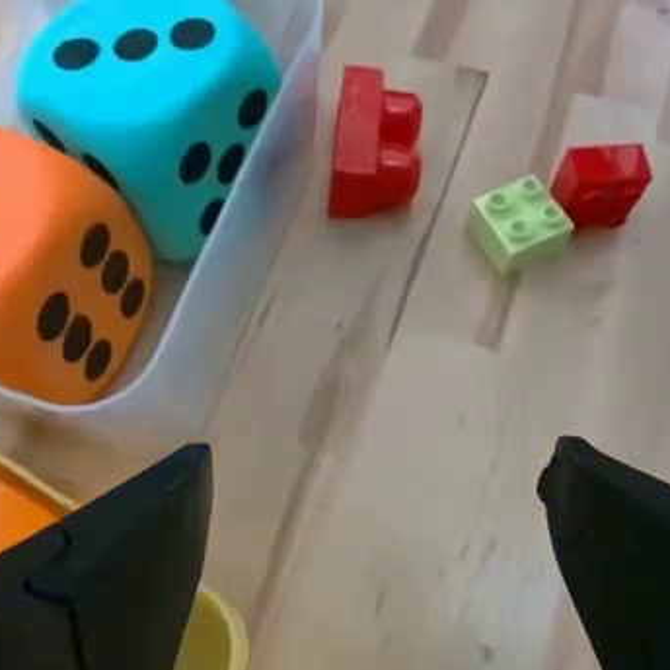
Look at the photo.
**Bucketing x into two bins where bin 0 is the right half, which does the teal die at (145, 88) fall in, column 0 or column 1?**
Column 1

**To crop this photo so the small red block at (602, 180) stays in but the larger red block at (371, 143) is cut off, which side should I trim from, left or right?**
Left

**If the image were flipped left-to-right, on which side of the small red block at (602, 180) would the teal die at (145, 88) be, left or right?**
Right

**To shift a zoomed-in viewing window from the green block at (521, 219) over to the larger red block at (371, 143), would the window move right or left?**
Left

